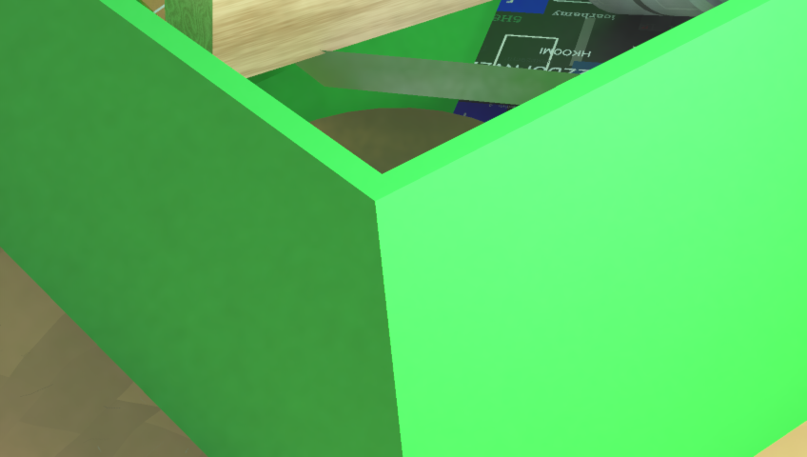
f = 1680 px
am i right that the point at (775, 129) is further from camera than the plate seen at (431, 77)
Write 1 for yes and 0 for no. 0
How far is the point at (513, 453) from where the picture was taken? 59.4 centimetres
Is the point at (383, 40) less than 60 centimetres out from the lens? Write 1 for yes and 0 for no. 0
